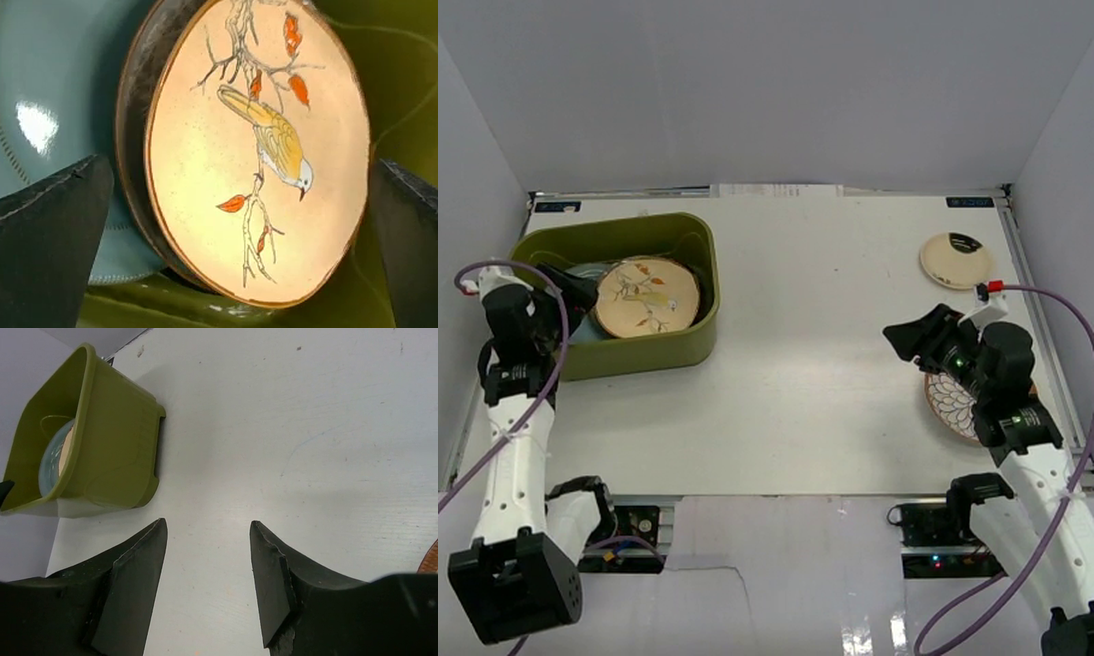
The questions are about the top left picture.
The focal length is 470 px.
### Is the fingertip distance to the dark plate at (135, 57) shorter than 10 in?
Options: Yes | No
Yes

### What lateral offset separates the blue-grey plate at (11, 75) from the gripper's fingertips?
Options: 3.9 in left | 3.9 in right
3.9 in left

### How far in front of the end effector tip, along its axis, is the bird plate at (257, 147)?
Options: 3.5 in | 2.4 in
3.5 in

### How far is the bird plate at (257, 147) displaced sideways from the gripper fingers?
0.3 in right

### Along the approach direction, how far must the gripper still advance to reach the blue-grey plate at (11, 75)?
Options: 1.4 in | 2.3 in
2.3 in

